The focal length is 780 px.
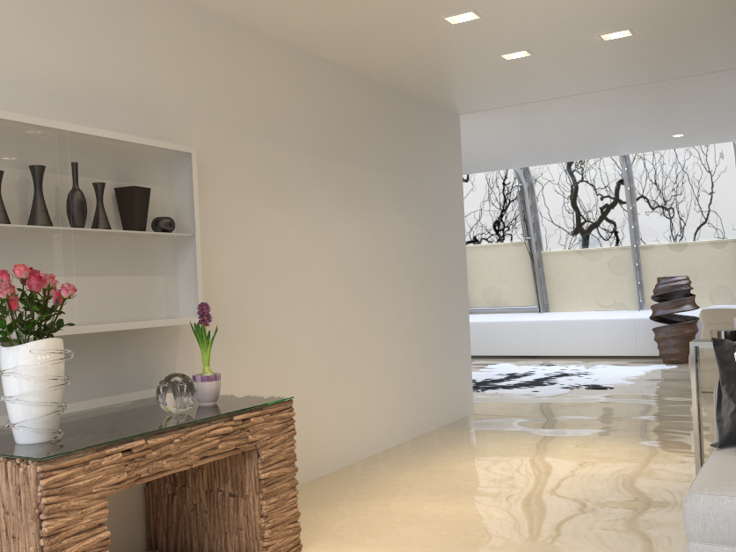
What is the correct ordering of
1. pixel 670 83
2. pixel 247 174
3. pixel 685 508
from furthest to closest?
pixel 670 83 > pixel 247 174 > pixel 685 508

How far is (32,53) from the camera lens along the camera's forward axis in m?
3.49

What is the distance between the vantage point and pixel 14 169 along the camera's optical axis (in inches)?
125

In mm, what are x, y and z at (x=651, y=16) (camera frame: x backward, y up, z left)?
(-4975, 1652, -1801)

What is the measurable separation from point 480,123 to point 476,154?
1900 mm

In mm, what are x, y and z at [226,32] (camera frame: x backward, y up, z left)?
(-4637, 1435, 836)

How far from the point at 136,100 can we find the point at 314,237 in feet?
5.51

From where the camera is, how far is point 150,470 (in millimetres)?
2919

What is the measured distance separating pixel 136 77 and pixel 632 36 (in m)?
3.36

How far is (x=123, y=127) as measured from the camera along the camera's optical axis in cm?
392

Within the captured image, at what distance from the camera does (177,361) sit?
4150 mm

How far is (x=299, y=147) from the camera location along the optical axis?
523 centimetres

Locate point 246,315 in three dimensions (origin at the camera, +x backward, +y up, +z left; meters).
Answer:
(-4.67, -0.23, 0.73)

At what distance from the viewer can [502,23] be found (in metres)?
4.98

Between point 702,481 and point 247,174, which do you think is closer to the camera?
point 702,481

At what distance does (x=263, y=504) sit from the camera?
138 inches

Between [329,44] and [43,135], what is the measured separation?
243 cm

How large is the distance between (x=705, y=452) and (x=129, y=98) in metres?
3.63

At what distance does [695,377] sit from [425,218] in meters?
3.01

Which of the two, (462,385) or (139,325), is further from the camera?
(462,385)

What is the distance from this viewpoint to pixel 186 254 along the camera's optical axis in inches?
158

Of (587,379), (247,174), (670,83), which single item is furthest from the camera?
(587,379)

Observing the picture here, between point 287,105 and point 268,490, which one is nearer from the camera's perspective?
point 268,490
